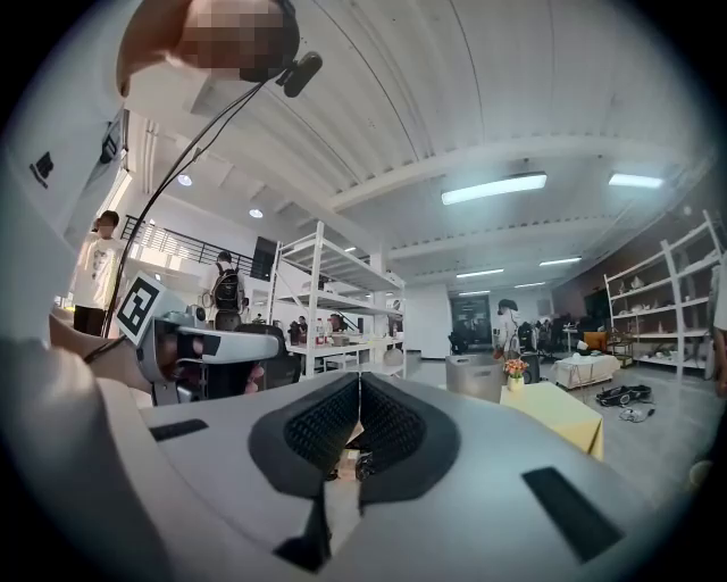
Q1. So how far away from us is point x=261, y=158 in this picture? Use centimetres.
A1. 145.2 centimetres.

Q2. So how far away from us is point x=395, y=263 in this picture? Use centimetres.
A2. 434.5 centimetres.

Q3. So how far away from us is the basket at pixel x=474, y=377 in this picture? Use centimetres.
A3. 68.0 centimetres.

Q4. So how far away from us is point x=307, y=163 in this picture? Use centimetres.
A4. 174.1 centimetres.

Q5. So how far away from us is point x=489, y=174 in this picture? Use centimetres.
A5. 162.0 centimetres.

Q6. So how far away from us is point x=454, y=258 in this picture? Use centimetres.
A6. 422.1 centimetres.

